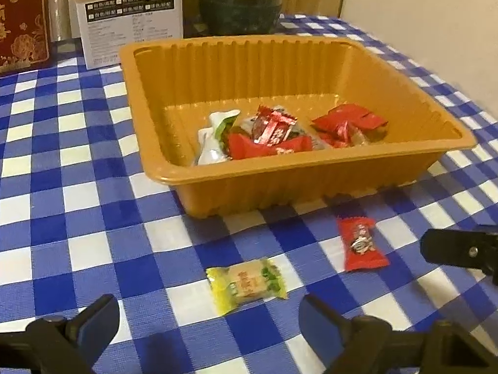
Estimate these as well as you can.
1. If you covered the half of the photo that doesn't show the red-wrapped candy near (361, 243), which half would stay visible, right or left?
Right.
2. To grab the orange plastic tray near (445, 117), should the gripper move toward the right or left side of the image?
Right.
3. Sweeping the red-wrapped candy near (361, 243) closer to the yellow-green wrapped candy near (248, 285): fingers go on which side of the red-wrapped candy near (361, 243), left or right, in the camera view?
Right.
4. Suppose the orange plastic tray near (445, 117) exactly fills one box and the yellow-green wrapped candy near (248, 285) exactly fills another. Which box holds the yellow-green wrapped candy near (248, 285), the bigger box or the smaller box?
The smaller box.
